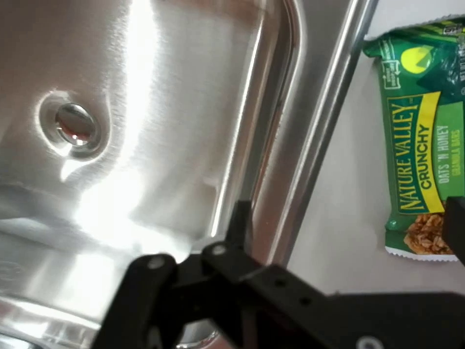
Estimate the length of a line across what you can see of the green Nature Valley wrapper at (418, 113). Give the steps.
True size ≈ 13.5 cm
Endpoints: (407, 256), (425, 23)
Size in pixels = sqrt((425 - 407)^2 + (256 - 23)^2) = 234 px
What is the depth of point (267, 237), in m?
0.24
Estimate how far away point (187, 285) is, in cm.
10.5
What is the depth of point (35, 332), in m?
0.32
